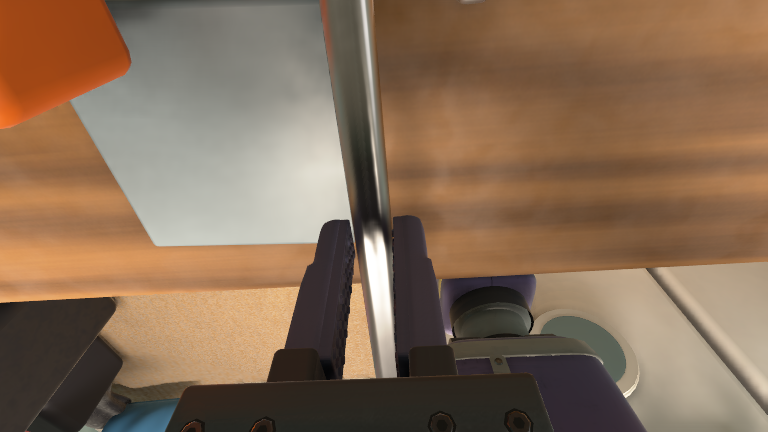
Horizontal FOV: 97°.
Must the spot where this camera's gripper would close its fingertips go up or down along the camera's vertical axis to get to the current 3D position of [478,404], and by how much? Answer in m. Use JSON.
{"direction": "down", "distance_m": 0.027}

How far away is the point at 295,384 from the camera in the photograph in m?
0.067

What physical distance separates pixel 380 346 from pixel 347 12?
13.2cm

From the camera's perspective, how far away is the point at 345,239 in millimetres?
116

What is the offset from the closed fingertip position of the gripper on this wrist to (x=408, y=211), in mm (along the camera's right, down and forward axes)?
(20, -10, 89)

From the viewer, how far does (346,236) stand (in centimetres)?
11.7

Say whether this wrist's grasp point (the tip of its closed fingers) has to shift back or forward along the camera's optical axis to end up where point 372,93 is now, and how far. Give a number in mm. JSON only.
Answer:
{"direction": "back", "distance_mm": 28}

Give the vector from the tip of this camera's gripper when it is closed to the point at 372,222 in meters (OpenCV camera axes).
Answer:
(0.000, -0.005, -0.006)

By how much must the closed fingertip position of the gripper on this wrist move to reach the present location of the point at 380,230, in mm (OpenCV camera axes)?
(3, -2, -4)

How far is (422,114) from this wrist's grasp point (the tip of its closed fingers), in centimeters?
8.2

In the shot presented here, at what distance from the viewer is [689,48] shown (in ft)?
0.526

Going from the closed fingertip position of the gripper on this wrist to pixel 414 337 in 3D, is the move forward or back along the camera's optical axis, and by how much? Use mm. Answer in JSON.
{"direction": "back", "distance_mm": 47}

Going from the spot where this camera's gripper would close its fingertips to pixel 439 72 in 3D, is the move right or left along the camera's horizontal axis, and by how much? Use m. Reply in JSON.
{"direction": "right", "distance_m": 0.031}

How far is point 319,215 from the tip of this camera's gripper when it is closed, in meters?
0.088

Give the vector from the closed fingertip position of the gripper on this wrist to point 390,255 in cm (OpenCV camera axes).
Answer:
(0.7, 0.8, 0.3)

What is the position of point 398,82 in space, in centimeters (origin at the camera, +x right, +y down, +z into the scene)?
(0.7, -6.7, 17.0)

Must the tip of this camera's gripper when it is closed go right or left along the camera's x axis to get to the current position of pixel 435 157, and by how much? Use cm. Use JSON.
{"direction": "right", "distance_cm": 3.4}

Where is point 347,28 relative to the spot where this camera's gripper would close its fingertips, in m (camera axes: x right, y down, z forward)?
(-0.006, -0.058, -0.037)
